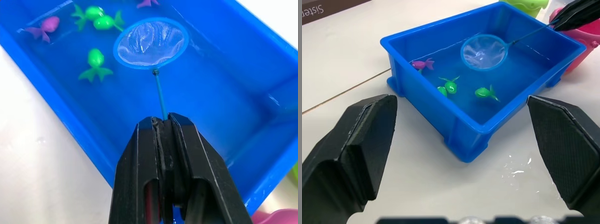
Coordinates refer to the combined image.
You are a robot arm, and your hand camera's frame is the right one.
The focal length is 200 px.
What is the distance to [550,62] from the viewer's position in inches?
14.40

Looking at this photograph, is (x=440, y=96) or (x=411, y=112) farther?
(x=411, y=112)

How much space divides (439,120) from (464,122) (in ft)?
0.193

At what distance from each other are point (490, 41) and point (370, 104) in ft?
0.944

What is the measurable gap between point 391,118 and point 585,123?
0.078 meters

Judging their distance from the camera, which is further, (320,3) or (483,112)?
(320,3)

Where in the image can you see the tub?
[442,117]

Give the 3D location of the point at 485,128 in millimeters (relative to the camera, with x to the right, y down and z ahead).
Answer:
(35, 16, 197)

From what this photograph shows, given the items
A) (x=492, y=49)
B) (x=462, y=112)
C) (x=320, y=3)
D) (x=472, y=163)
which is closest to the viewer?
(x=462, y=112)

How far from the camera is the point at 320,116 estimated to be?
0.881 ft

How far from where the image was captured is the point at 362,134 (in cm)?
6.1

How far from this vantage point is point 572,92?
365mm

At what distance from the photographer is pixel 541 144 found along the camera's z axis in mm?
87

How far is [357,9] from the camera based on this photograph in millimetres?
437

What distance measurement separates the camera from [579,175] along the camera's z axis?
64 millimetres

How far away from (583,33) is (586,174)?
356 millimetres

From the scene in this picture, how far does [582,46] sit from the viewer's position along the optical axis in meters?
0.319

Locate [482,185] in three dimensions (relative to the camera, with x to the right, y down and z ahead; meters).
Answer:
(0.039, 0.091, 0.244)
